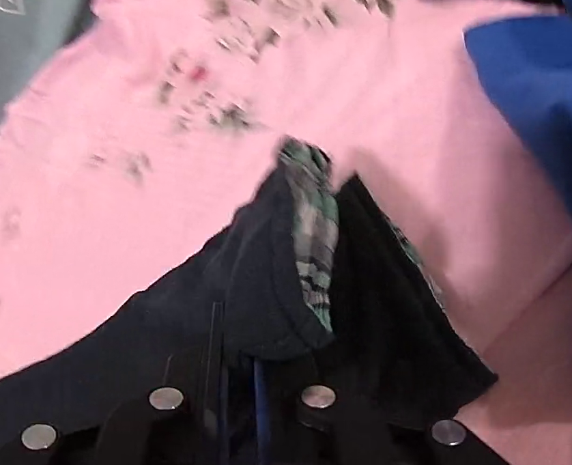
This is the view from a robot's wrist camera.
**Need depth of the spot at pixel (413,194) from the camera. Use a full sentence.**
Along the camera's viewing axis, the spot at pixel (413,194) is 212 millimeters out.

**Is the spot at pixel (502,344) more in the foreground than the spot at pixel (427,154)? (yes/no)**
yes

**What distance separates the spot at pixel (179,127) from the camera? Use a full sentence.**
In camera coordinates, the spot at pixel (179,127) has a depth of 353 millimeters.

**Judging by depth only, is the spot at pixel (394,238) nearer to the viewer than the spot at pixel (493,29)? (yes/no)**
yes

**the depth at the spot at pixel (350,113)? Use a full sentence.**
The camera is separated from the spot at pixel (350,113) by 261 millimeters.

